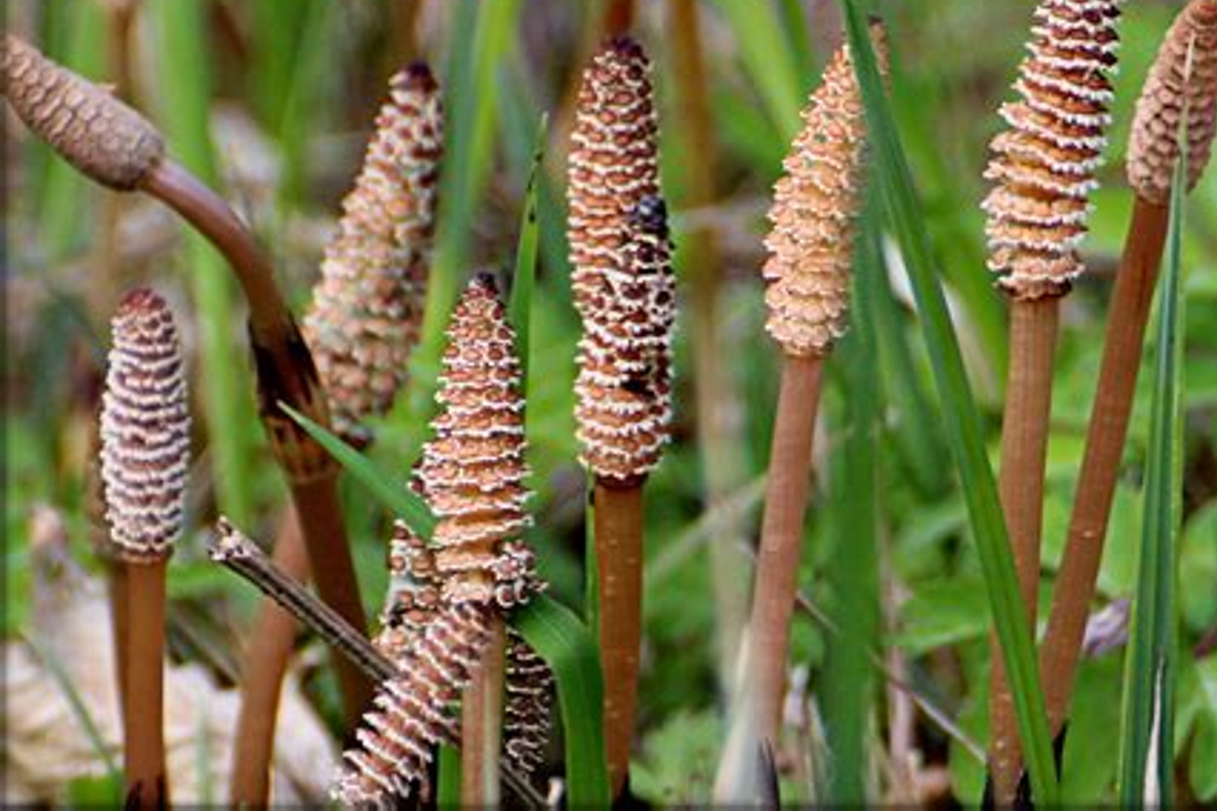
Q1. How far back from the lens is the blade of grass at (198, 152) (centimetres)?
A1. About 36.5 cm.

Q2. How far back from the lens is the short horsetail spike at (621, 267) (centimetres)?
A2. About 23.0 cm.

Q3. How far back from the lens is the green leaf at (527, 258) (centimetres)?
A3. About 24.2 cm.

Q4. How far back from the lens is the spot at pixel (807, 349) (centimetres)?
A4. About 23.4 cm.

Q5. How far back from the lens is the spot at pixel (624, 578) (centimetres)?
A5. About 24.4 cm.

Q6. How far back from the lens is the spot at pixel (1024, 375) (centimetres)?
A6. About 23.7 cm.

